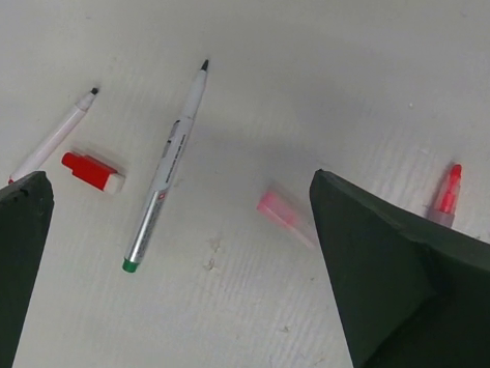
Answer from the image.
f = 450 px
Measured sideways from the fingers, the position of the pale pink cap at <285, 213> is 0.06 m to the right.
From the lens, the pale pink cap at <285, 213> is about 0.25 m away.
